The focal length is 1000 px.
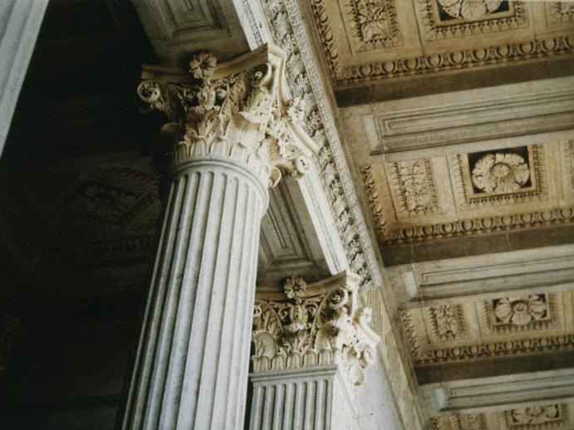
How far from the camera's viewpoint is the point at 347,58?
9048 millimetres

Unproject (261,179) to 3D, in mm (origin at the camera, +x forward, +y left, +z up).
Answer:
(6371, 163, 225)

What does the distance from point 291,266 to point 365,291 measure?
2037 millimetres

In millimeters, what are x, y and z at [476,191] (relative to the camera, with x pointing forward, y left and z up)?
(10596, -1996, 253)

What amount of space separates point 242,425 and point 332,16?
4448 mm

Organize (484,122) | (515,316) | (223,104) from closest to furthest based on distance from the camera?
(223,104) → (484,122) → (515,316)

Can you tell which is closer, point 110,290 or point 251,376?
point 251,376

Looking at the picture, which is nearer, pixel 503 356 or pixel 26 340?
pixel 26 340

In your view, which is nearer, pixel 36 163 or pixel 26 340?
pixel 36 163

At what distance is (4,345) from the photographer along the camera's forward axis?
1051 centimetres

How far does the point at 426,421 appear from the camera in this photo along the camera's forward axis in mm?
14073

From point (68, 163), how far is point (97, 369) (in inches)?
125

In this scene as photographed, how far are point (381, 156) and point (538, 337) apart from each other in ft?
15.6

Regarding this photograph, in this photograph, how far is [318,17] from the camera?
28.0 ft

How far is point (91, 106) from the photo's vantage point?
7.80 m

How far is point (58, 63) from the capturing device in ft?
25.6

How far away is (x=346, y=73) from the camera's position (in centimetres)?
916

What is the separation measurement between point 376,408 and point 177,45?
5.41 metres

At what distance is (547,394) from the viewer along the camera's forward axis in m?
13.5

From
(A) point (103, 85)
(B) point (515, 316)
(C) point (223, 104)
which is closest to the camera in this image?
(C) point (223, 104)

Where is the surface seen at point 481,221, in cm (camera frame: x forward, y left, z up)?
(1097, -213, -7)

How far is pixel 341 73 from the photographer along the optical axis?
9.14 m

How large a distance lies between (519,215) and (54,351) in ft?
17.1
